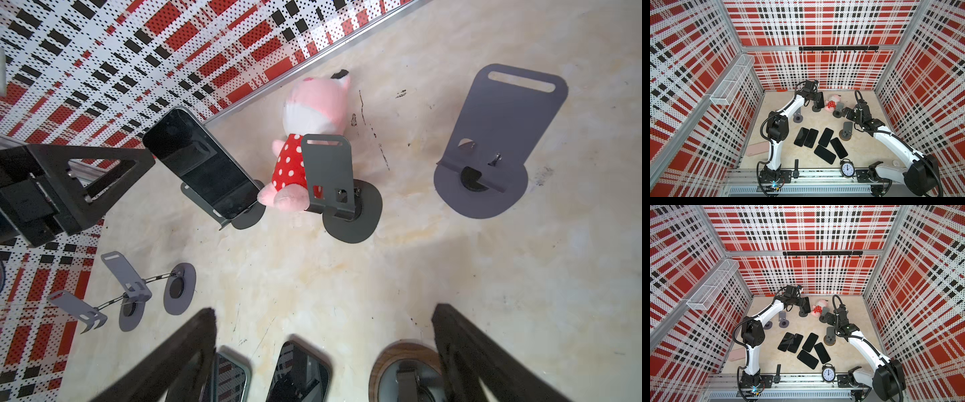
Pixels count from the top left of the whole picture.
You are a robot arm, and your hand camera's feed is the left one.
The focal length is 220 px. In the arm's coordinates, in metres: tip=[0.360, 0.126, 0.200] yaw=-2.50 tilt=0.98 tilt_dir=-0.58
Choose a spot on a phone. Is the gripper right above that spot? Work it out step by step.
Phone: at (201, 170)
Going straight down, the gripper lands at: (399, 312)
Gap right in the image ≈ -0.210 m
Gap up in the image ≈ 0.158 m
Image right, in the arm's axes = (cos(yaw), sin(yaw)) = (cos(-2.50), sin(-2.50)) = (-0.801, -0.598)
Image up, in the arm's axes = (-sin(yaw), cos(yaw)) = (0.598, -0.801)
Move = gap right * image right + gap up * image up = -0.210 * (-0.801, -0.598) + 0.158 * (0.598, -0.801) = (0.263, -0.001) m
New position = tip + move = (0.360, 0.126) + (0.263, -0.001) = (0.623, 0.125) m
Length of the move = sqrt(0.263^2 + (-0.001)^2) = 0.263 m
Lined up (within 0.02 m)? 0.263 >= 0.02, so no
